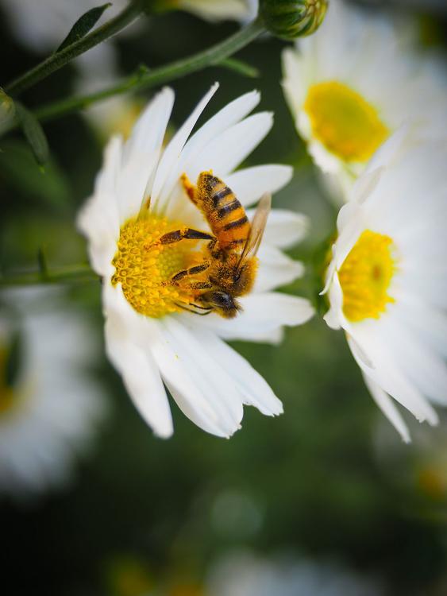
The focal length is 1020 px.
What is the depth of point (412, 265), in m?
0.121
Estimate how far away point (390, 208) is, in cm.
11.6
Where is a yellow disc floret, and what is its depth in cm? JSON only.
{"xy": [150, 265], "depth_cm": 10.6}
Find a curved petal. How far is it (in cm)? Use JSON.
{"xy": [196, 378], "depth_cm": 10.0}
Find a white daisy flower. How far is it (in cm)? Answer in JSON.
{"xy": [152, 265], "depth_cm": 10.6}
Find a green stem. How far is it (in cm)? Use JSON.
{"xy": [158, 73], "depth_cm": 10.3}
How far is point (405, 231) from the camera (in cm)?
12.0
